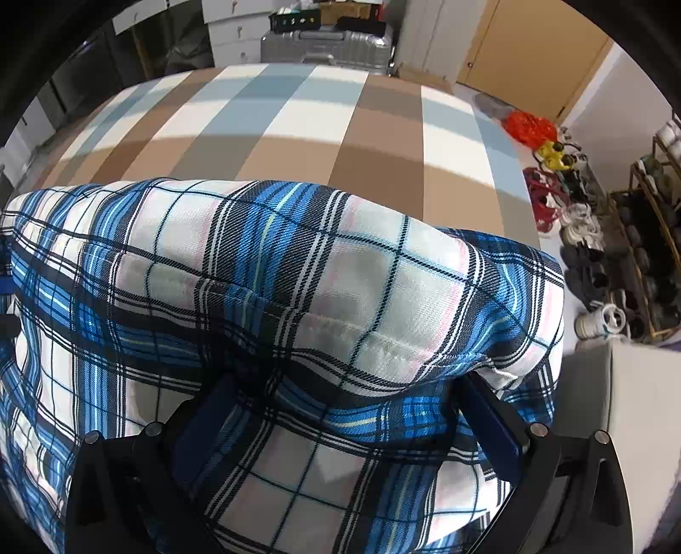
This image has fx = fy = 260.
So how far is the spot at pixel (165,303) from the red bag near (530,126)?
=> Approx. 143.3 centimeters.
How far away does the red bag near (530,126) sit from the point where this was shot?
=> Approx. 84.6 centimeters.
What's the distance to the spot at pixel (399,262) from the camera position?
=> Approx. 7.5 centimeters.
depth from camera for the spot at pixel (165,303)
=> Approx. 8.4 centimeters.
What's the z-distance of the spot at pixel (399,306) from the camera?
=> Approx. 7.6 centimeters.
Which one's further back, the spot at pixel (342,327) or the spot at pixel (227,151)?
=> The spot at pixel (227,151).
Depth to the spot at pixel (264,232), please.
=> Approx. 7.7 centimeters.
